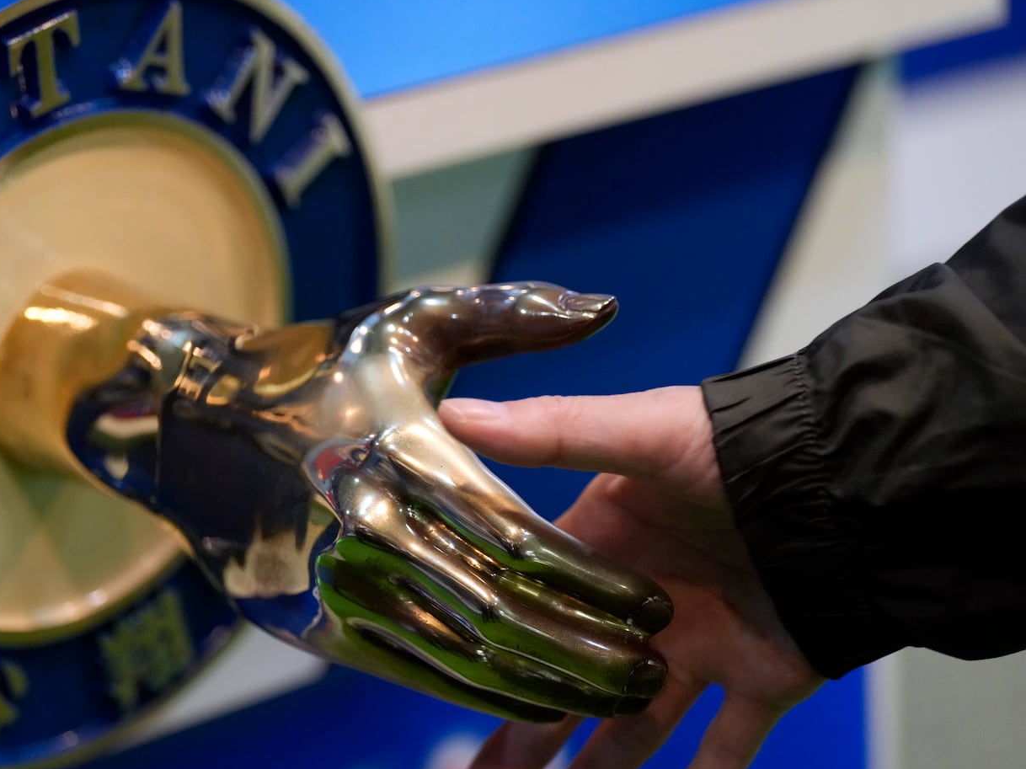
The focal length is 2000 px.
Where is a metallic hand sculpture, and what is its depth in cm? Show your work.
Pixel: (340, 486)
Edge pixels: (22, 319), (664, 670)
Size in the image = √((664 - 22)² + (670 - 319)²) = 732 px
Real size ≈ 23.3 cm
Depth = focal length · real size / size in the image = 2000 · 23.3 / 732 = 63.7 cm
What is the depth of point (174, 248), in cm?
75.7
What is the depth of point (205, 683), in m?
0.826
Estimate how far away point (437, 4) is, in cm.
83.0
